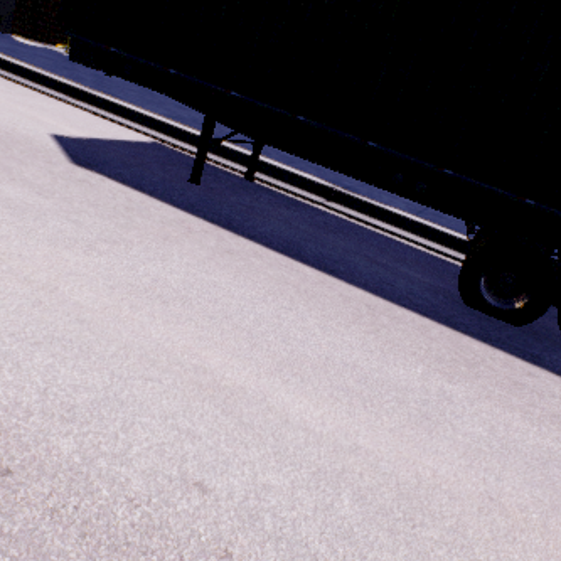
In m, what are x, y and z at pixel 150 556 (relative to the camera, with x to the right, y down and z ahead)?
(-0.40, 0.87, 1.68)

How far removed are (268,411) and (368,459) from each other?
20.7 inches

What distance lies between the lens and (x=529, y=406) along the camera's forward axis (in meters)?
3.65

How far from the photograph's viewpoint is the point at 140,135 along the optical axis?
8.99 m

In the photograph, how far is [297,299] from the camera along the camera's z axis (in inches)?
166

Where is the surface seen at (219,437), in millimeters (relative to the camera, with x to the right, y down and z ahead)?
(-257, 682, 2335)

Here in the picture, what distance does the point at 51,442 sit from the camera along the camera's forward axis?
2.02 m

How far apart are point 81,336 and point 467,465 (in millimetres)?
2078

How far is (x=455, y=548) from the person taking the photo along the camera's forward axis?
2.12 meters

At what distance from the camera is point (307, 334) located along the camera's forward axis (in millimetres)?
3637

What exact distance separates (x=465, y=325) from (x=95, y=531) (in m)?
3.97

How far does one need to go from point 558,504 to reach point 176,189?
4994 millimetres

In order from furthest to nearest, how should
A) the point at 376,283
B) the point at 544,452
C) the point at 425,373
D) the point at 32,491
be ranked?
the point at 376,283
the point at 425,373
the point at 544,452
the point at 32,491

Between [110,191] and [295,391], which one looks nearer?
[295,391]

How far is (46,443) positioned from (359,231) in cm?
588

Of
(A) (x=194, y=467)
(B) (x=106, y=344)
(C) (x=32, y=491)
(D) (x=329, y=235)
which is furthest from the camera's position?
(D) (x=329, y=235)

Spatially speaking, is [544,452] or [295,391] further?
[544,452]

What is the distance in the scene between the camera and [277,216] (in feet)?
21.8

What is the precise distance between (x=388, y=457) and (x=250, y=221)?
3845mm

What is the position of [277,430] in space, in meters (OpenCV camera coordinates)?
(-0.01, 0.70, 2.51)

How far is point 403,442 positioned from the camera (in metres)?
2.74

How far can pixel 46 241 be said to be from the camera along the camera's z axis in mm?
3738

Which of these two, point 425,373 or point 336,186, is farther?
point 336,186
